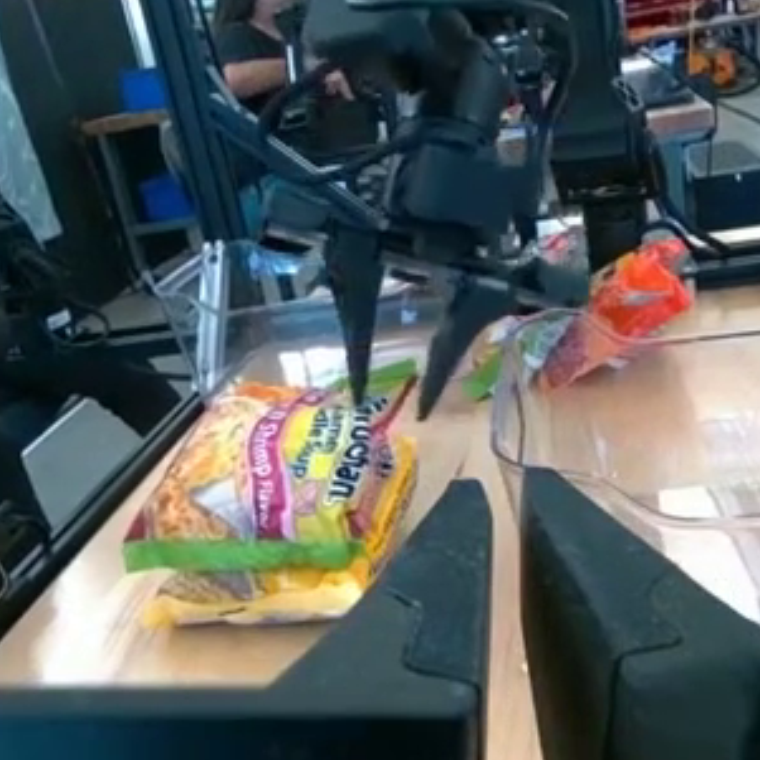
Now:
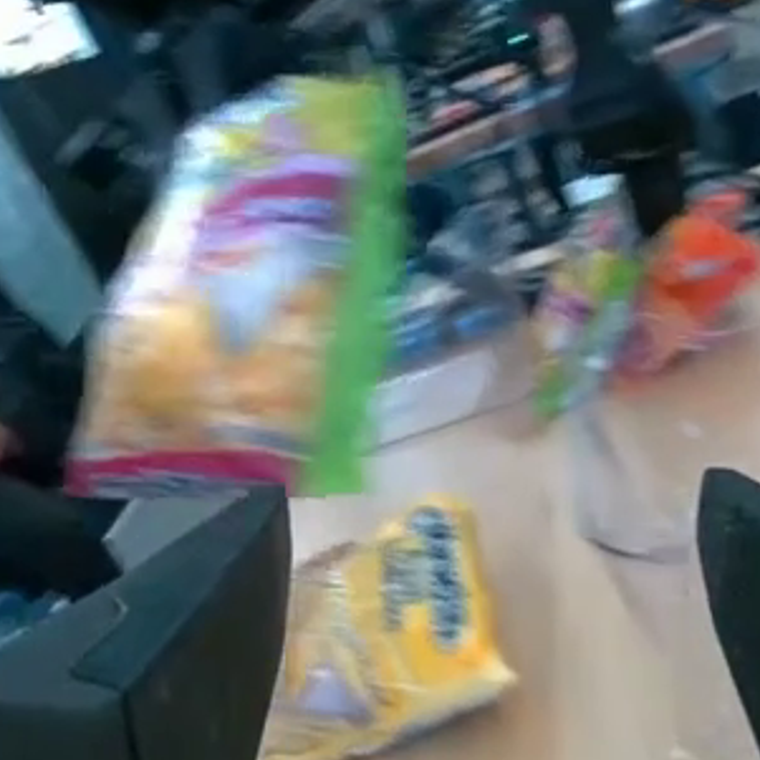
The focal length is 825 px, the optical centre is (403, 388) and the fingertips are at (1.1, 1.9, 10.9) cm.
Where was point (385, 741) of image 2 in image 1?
[253, 618]
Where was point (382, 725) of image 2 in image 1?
[255, 605]
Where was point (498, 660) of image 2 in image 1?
[358, 589]
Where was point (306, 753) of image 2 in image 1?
[192, 603]
